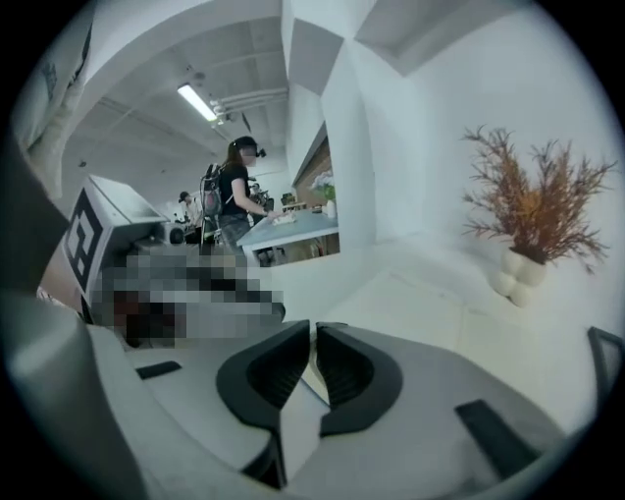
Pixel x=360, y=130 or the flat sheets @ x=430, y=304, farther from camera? Pixel x=360, y=130.
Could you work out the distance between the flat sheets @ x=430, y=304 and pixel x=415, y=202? ~37.6 centimeters.
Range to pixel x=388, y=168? ~38.3 centimeters.
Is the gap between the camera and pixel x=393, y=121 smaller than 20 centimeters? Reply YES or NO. NO.
